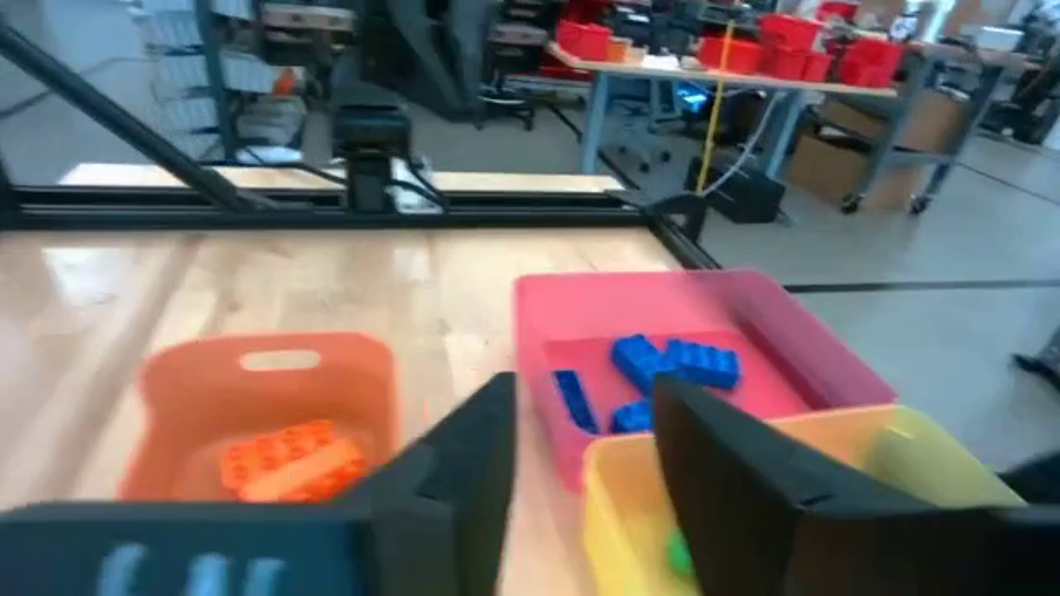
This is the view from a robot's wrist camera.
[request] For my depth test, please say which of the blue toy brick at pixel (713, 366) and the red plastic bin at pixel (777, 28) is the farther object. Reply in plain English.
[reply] Of the blue toy brick at pixel (713, 366) and the red plastic bin at pixel (777, 28), the more distant from the viewpoint is the red plastic bin.
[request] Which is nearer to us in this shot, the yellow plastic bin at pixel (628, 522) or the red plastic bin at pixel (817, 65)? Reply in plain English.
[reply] Of the two, the yellow plastic bin at pixel (628, 522) and the red plastic bin at pixel (817, 65), the one nearest the camera is the yellow plastic bin.
